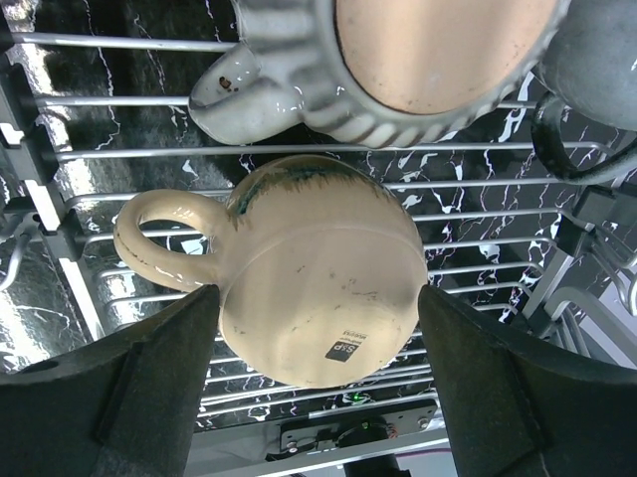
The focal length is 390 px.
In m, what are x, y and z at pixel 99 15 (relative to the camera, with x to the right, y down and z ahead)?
(-0.103, -0.105, 0.178)

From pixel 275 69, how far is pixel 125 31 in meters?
0.12

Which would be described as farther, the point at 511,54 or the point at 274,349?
the point at 274,349

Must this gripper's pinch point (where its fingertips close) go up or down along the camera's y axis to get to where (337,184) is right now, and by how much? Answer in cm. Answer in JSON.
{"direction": "up", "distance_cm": 4.2}

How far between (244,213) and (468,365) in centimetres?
9.6

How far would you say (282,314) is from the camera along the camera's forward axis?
140 mm

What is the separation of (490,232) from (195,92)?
0.874ft

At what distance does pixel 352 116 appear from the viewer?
0.11 meters

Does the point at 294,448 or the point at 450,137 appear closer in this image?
the point at 450,137

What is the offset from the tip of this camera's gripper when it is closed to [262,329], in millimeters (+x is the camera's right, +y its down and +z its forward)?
(-20, 13, -5)

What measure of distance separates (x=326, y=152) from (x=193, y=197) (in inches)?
4.09

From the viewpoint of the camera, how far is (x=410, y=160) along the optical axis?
264 mm

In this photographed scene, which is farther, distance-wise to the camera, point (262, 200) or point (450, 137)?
point (450, 137)

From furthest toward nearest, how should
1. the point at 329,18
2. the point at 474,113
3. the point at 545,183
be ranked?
the point at 545,183 > the point at 474,113 > the point at 329,18

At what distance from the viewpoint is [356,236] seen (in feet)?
0.47

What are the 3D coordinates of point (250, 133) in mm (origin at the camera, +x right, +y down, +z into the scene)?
(-23, -35, 125)

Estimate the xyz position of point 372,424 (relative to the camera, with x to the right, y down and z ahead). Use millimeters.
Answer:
(61, 219, 466)

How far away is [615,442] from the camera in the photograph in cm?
5.4

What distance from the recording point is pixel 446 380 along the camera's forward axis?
0.12 metres

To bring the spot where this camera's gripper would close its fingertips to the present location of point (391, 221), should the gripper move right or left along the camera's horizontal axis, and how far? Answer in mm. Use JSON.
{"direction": "right", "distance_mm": 29}

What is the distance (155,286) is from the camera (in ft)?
0.93

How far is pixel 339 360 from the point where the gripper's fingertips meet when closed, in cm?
3.1

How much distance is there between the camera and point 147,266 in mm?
144

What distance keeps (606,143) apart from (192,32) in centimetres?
30.1

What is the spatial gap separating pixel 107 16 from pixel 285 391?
351 millimetres

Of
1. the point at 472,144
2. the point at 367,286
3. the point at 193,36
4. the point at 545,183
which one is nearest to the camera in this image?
the point at 367,286

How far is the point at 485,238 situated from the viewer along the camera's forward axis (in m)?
0.33
